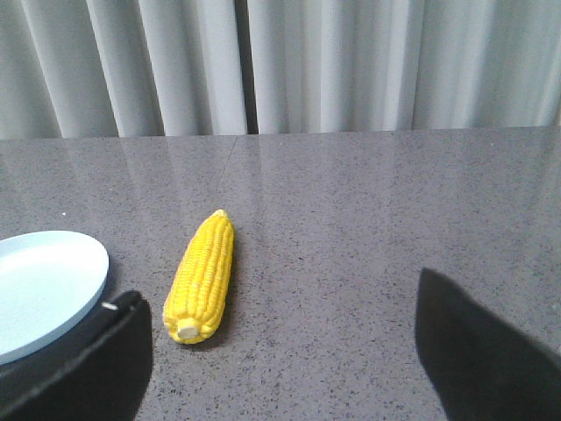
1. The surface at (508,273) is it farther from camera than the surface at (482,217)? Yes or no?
No
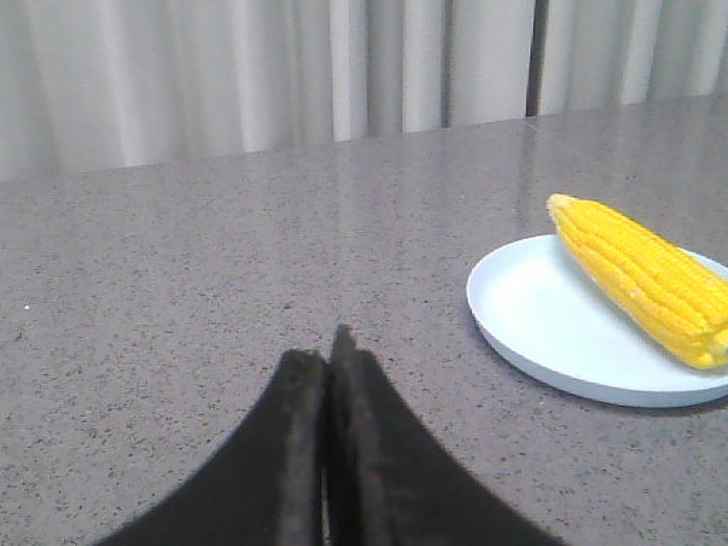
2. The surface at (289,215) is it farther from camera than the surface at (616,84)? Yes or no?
No
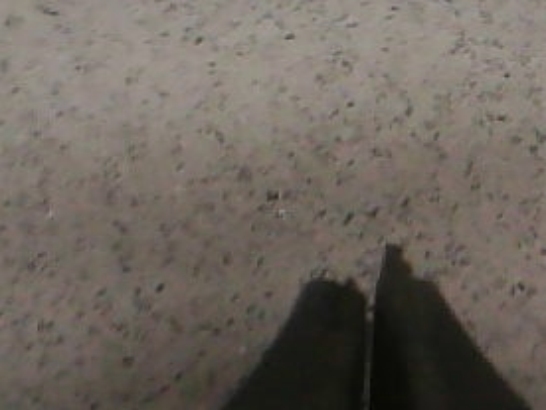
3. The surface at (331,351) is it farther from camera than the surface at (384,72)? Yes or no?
No
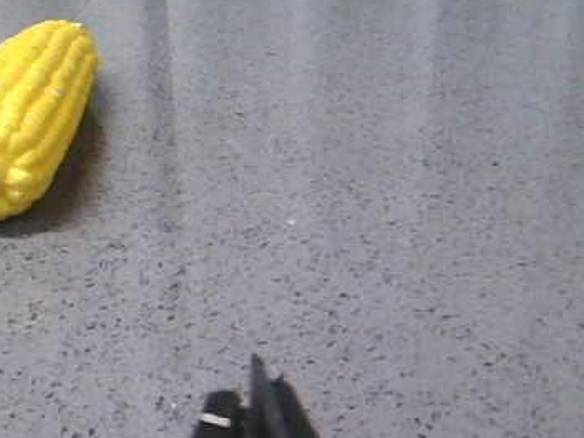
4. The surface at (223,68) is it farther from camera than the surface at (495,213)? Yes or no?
Yes
